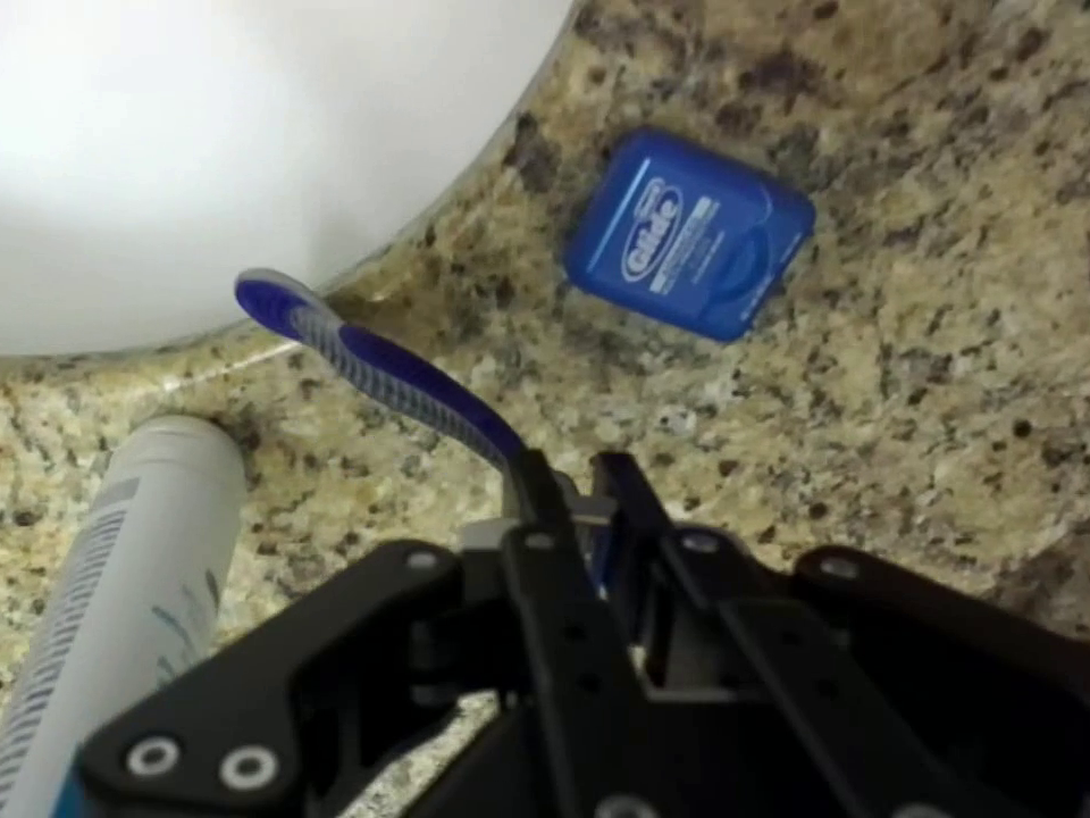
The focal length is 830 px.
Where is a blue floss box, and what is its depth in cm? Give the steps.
Pixel: (694, 231)
Endpoints: (595, 195), (777, 280)
Size in pixels = sqrt((777 - 595)**2 + (280 - 195)**2) = 201 px
True size ~ 4.9 cm
Depth = focal length * true size / size in pixels = 830 * 4.9 / 201 = 20.2 cm
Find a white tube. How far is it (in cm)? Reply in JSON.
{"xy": [124, 632], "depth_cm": 15.8}
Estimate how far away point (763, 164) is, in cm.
20.7
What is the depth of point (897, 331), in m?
0.231
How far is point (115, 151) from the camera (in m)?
0.211
